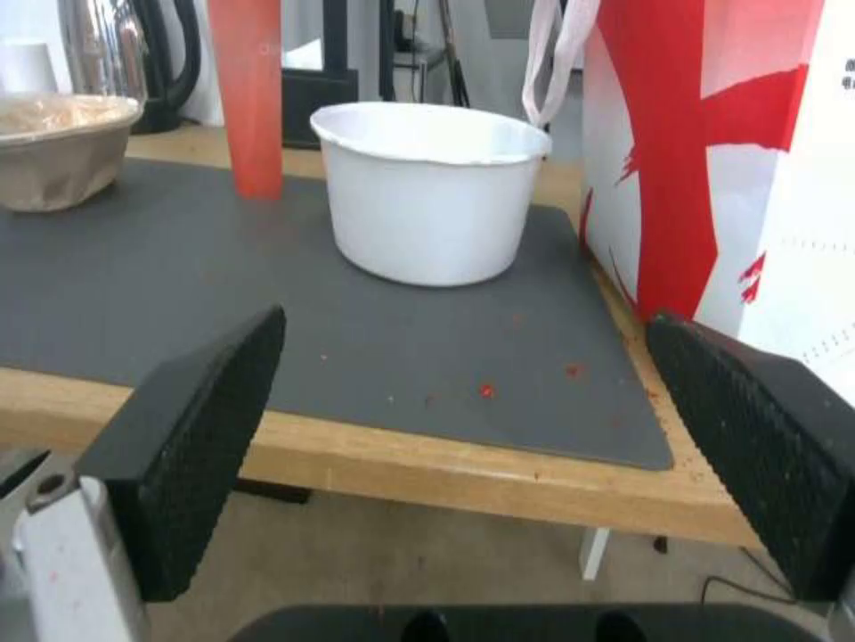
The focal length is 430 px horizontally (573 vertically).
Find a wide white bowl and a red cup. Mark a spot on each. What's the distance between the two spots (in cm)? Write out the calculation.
Wide white bowl: at (430, 190), depth ~ 33.2 cm
Red cup: at (246, 90), depth ~ 47.7 cm
Difference across the image ~ 23.6 cm
Depth difference = 47.7 - 33.2 = 14.5 cm
Straight-line distance = sqrt(difference across the image**2 + depth difference**2) = sqrt(23.6**2 + 14.5**2) = 27.7 cm
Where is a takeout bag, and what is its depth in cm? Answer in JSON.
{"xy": [740, 152], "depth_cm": 22.6}
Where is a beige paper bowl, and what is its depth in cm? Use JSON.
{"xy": [63, 148], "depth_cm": 42.1}
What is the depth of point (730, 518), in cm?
21.2
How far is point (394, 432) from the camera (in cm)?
24.0
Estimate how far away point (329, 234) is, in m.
0.460
